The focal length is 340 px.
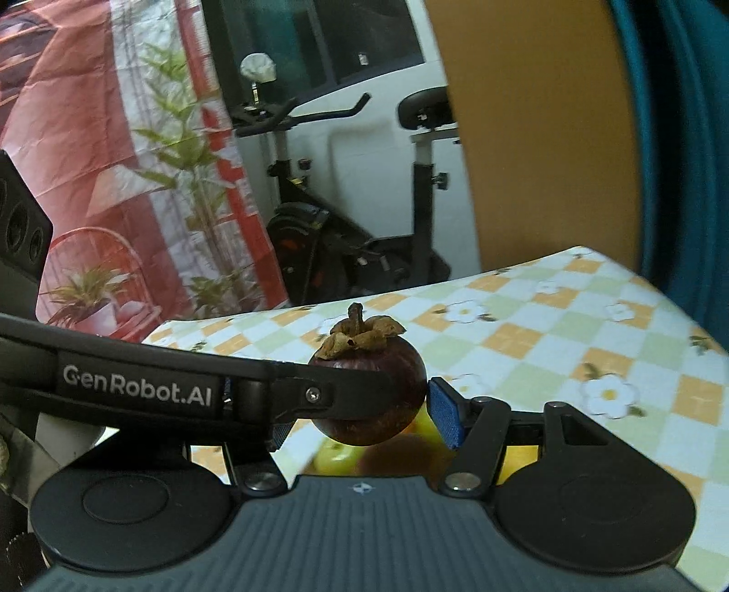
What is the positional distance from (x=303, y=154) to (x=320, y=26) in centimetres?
64.4

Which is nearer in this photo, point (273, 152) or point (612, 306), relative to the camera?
point (612, 306)

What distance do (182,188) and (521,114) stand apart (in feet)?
3.242

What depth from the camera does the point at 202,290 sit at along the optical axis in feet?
3.468

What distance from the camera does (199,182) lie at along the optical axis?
39.58 inches

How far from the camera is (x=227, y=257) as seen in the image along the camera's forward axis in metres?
1.125

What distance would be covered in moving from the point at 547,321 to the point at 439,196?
938 mm

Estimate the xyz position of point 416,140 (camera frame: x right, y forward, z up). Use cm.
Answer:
(15.5, 86.5, 44.7)

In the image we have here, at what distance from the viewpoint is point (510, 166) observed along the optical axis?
49.4 centimetres

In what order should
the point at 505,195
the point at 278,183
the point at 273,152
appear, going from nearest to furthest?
the point at 505,195
the point at 278,183
the point at 273,152

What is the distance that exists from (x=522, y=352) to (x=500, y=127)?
372 millimetres

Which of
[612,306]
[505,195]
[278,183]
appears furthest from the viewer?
[278,183]

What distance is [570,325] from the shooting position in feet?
1.075

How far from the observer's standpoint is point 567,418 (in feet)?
0.248

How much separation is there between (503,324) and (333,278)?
97.4 cm

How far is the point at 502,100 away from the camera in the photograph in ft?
1.443

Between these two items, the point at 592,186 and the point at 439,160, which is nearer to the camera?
the point at 592,186

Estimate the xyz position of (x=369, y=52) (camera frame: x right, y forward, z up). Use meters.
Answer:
(0.036, 1.133, 1.024)

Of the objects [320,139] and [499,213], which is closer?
[499,213]

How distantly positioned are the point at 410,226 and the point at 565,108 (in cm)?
95.0

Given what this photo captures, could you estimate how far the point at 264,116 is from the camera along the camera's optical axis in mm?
1131

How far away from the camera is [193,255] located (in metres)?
1.024

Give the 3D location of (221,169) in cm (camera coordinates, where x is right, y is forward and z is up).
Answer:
(-48.9, 106.0, 46.1)
